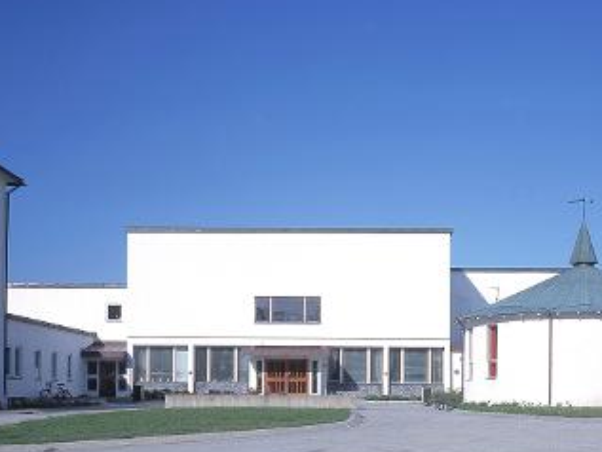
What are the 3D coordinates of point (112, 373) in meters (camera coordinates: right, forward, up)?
(-11.04, 64.36, -8.65)

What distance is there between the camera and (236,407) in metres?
34.4

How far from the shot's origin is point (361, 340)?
56598 mm

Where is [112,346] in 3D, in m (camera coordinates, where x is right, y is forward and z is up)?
(-10.97, 63.90, -7.04)

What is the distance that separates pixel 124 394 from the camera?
60416mm

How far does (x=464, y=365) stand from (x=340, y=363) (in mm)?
17602

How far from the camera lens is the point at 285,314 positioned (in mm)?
56971

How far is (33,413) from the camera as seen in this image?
33.6 metres

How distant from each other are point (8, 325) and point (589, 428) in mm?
27668

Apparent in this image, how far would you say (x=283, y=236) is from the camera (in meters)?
57.0

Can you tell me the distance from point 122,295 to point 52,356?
520 inches

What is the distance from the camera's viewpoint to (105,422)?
2370 centimetres

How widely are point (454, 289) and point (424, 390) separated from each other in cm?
1443

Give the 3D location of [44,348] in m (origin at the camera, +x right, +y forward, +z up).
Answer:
(-12.10, 51.52, -5.79)

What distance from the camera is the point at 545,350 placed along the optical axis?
33608 millimetres

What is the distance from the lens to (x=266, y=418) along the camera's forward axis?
24.9m
